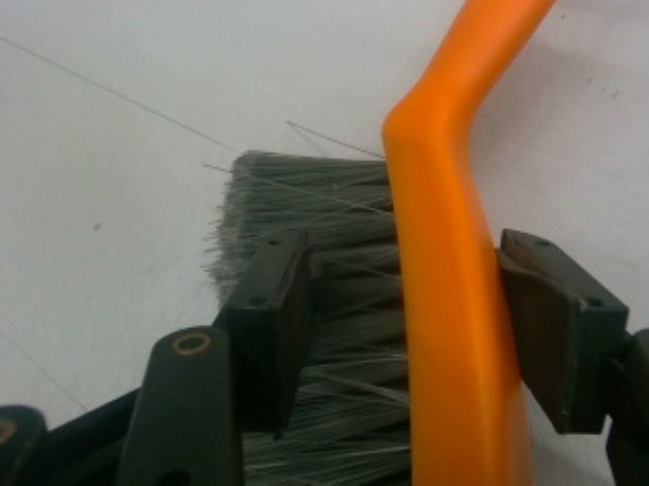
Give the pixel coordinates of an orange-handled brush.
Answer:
<450, 303>
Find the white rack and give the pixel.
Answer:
No white rack in view, so I can't say.
